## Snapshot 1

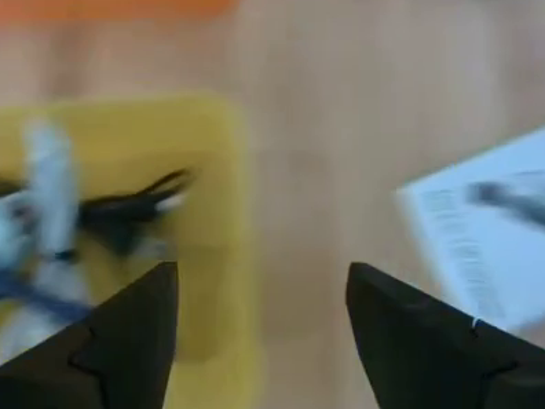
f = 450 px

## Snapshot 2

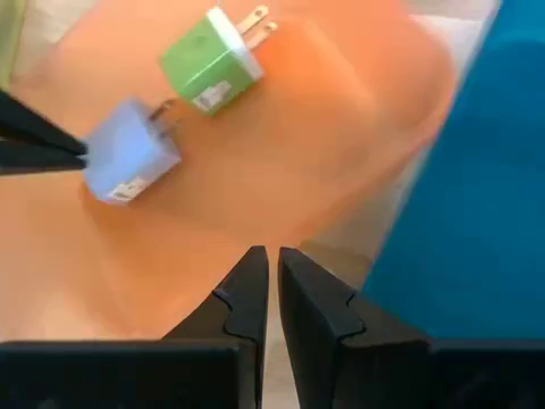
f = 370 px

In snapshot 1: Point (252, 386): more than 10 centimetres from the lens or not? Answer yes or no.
Yes

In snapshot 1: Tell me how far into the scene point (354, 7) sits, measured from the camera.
25.4 centimetres

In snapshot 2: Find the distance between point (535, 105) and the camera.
17.2 centimetres

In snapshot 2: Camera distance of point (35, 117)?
14.5 centimetres

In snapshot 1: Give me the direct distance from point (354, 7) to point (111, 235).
18.1 centimetres

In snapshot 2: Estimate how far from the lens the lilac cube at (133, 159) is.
18.2 centimetres

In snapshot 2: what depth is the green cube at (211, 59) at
16.9 centimetres

